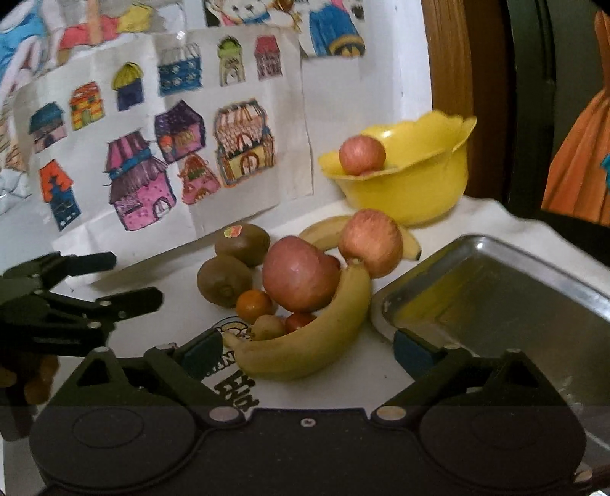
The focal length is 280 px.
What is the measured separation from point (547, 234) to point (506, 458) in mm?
401

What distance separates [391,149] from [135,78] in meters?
0.37

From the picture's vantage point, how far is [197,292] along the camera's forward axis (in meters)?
0.31

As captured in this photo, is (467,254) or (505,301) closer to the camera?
(505,301)

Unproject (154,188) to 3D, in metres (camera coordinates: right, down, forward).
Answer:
(-0.177, -0.086, 0.287)

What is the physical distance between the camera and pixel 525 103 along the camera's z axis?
1.333 ft

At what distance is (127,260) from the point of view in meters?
0.29

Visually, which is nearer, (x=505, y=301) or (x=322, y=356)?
(x=322, y=356)

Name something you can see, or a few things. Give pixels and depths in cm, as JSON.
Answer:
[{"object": "large red apple", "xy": [299, 279], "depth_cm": 22.6}, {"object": "small orange", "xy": [254, 305], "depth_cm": 25.0}, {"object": "yellow scalloped bowl", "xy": [412, 195], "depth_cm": 28.8}, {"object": "long banana", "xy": [305, 351], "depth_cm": 19.5}, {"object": "shiny metal tray", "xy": [496, 301], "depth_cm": 22.8}, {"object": "white cloth-covered table", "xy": [317, 393], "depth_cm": 19.3}]

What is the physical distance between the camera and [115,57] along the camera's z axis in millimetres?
190

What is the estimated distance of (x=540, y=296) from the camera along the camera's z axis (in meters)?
0.22

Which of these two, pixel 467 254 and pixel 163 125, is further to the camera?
pixel 467 254

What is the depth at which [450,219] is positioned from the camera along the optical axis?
0.36m

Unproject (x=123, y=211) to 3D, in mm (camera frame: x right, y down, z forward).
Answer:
(-213, -59, 276)

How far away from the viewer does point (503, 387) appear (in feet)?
0.19

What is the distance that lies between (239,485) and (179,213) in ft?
1.07

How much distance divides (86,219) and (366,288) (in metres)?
0.31

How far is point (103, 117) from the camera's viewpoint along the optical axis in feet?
0.71
